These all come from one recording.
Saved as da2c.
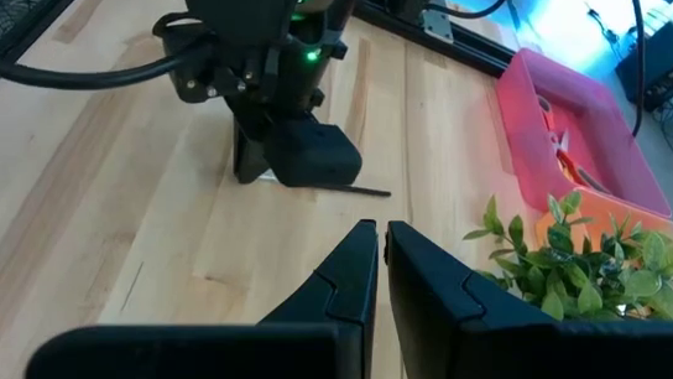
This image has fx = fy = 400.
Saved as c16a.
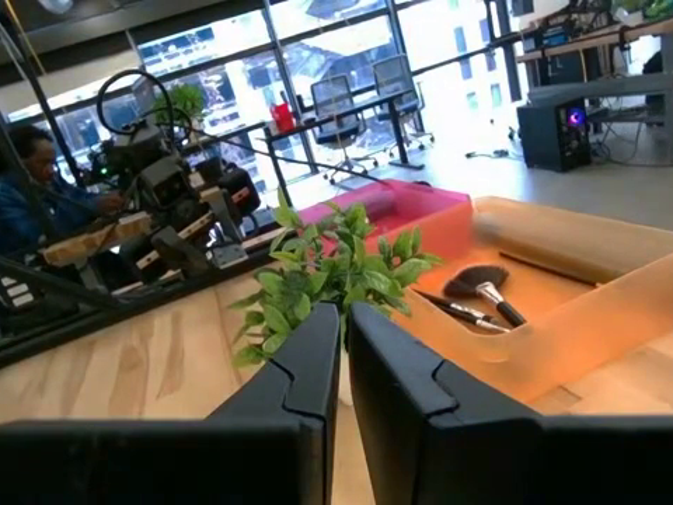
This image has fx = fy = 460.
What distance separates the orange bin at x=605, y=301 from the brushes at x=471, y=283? 0.168 m
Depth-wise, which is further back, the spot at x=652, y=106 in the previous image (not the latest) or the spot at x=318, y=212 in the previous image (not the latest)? the spot at x=652, y=106 in the previous image (not the latest)
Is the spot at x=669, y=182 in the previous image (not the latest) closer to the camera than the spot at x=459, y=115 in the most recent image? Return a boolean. true
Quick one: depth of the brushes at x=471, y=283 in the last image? 0.487 m
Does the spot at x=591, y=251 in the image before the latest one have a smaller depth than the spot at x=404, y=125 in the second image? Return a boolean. true
